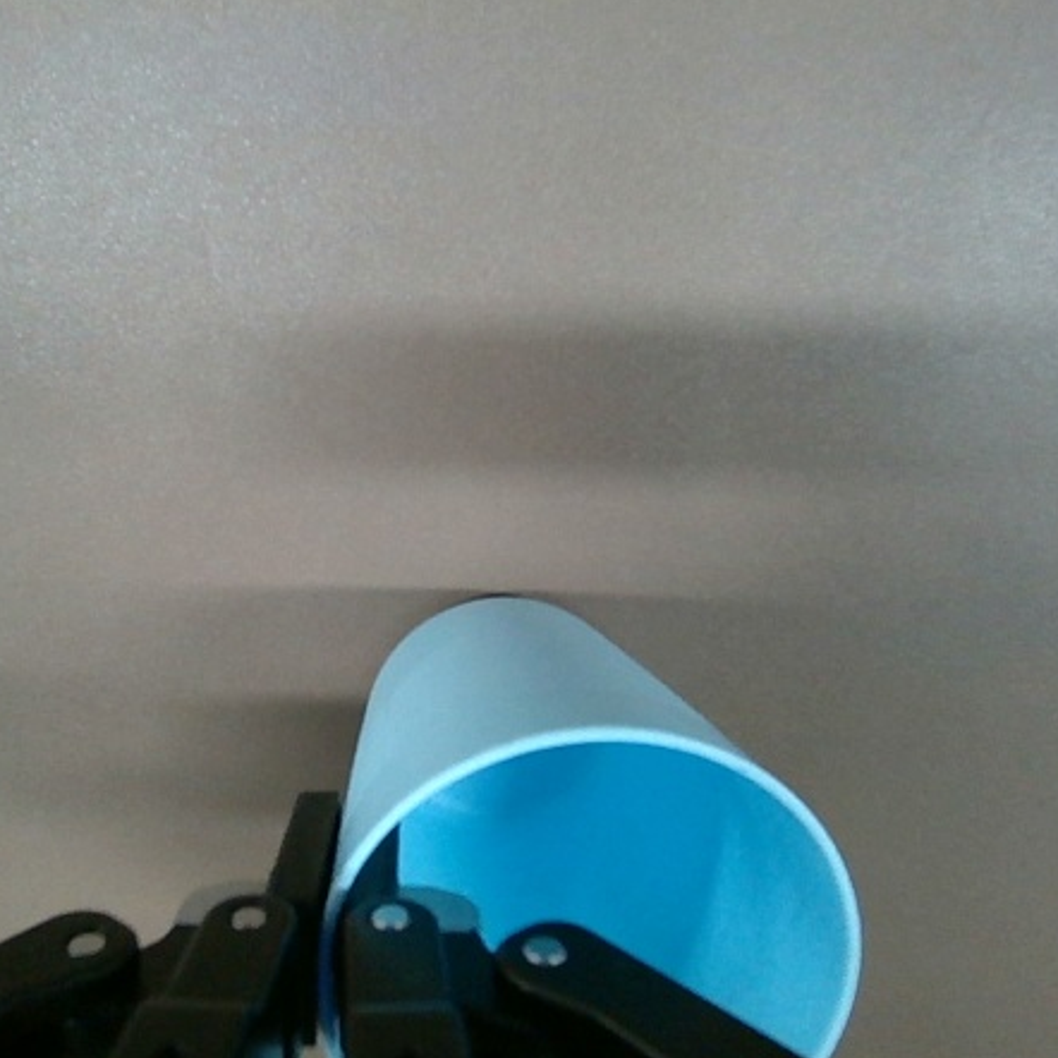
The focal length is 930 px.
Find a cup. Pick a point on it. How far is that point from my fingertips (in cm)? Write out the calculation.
Where the fingertips would meet: pixel (344, 882), depth ≈ 16.4 cm
Cup: pixel (551, 786), depth ≈ 21.3 cm
Forward = object depth - fingertip depth = 21.3 - 16.4 = 4.9 cm
Right of the fingertips ≈ 4.5 cm
Down from the fingertips ≈ -0.4 cm
Distance = sqrt(forward^2 + right^2 + down^2) = sqrt(4.9^2 + 4.5^2 + (-0.4)^2) = 6.7 cm
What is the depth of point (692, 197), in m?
0.180
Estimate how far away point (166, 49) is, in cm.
17.5
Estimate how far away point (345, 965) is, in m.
0.109
